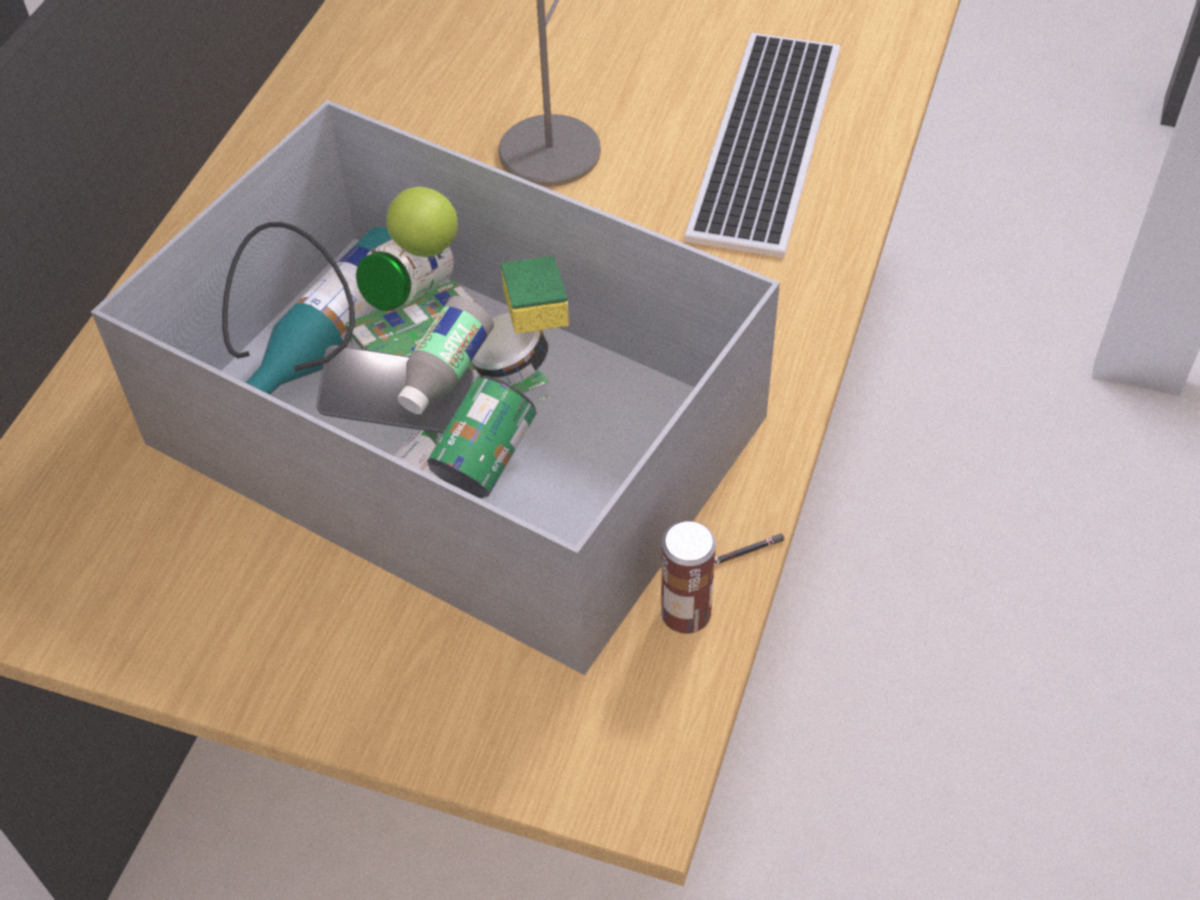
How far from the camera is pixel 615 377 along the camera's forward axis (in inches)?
71.16

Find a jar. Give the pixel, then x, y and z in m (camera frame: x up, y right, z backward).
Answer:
(400, 276), at (0.196, -0.225, -1.719)

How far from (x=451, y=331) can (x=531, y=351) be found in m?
0.096

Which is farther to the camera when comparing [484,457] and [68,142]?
[68,142]

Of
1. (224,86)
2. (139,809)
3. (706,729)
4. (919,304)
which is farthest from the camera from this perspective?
(919,304)

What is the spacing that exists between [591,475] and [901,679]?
1012 millimetres

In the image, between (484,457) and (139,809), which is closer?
(484,457)

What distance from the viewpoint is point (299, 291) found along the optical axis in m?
1.904

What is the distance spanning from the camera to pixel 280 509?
1684mm

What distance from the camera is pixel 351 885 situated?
2.318 m

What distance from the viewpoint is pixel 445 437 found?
5.147 ft

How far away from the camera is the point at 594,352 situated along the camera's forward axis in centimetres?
183.3

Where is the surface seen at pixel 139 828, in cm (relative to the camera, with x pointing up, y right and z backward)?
(-58.6, -71.3, -235.9)

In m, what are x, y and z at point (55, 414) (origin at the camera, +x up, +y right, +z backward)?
(0.042, -0.641, -1.795)

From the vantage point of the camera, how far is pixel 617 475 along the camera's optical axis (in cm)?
171.6

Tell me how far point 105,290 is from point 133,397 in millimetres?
282

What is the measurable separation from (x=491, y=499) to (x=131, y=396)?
415mm

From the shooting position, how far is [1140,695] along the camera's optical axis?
249.1cm
